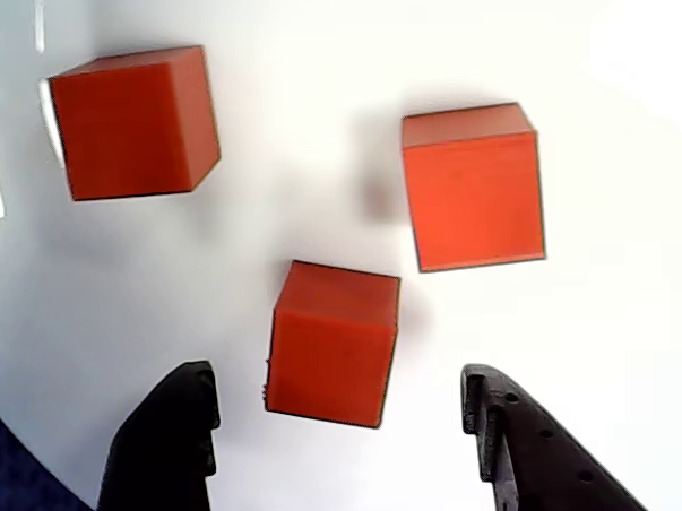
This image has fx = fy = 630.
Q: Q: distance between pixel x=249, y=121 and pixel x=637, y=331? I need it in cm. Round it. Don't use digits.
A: Nine centimetres.
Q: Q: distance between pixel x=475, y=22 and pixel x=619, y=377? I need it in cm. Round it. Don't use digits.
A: Eight centimetres.
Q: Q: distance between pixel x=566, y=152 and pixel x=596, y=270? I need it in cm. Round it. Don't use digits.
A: Three centimetres.
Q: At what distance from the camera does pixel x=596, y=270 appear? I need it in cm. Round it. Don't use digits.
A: Twelve centimetres.
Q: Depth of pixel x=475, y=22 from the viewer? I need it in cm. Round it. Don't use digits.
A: Eleven centimetres.
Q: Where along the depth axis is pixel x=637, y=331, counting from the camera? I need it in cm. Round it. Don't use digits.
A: Twelve centimetres.
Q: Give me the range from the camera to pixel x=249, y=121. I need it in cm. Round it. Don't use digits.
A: Twelve centimetres.
